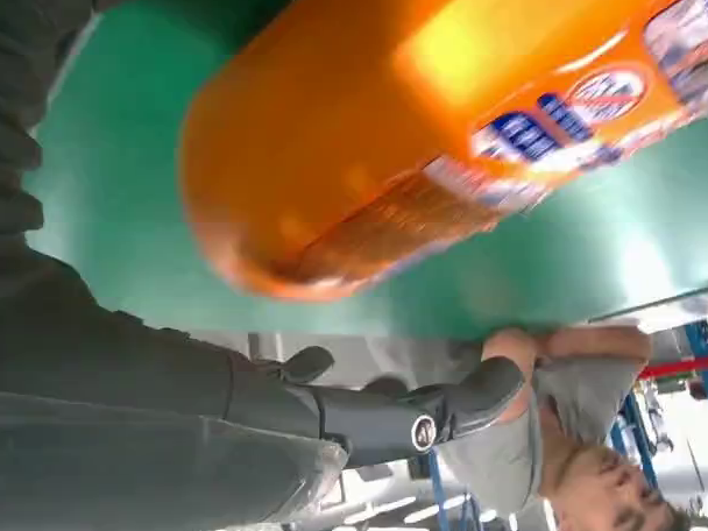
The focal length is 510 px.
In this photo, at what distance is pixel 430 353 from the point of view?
2.822 ft

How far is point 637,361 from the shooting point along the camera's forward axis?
96.7 centimetres

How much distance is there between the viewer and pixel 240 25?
0.523 ft

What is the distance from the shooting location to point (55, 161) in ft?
0.72

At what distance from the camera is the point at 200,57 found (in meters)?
0.17

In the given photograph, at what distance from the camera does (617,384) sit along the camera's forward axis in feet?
3.09

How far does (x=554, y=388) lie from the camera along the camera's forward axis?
92.3 centimetres

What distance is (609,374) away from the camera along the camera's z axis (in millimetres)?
943
